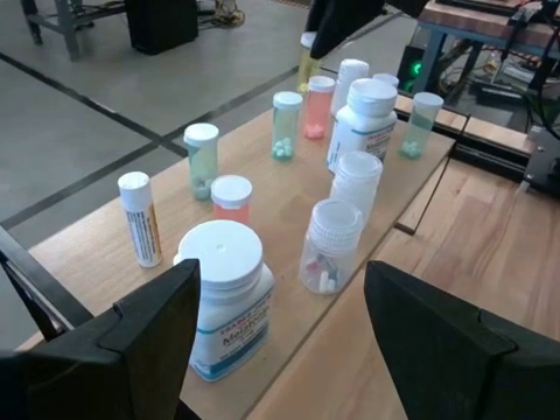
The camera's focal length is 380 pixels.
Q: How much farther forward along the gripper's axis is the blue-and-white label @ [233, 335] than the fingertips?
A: About 6.0 centimetres
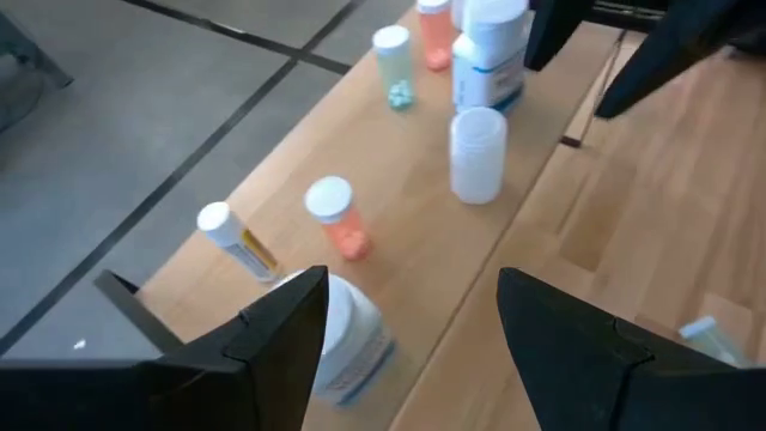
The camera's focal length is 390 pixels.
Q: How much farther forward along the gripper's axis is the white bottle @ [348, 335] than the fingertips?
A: About 3.4 centimetres
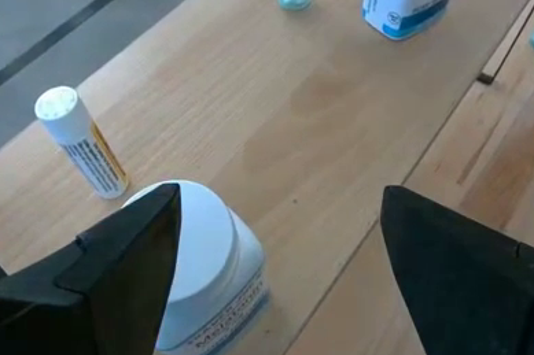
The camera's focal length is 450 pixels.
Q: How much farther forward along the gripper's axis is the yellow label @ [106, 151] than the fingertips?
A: About 9.8 centimetres
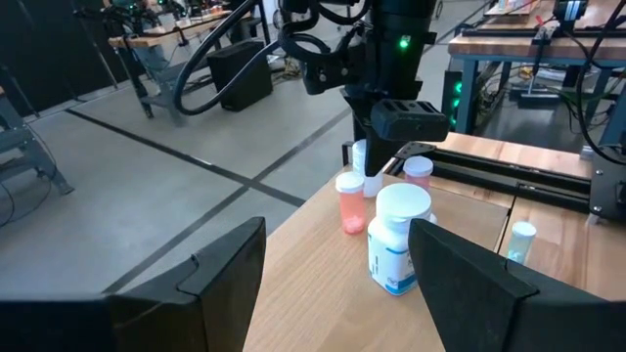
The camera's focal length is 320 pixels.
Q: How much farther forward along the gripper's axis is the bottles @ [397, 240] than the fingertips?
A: About 10.5 centimetres
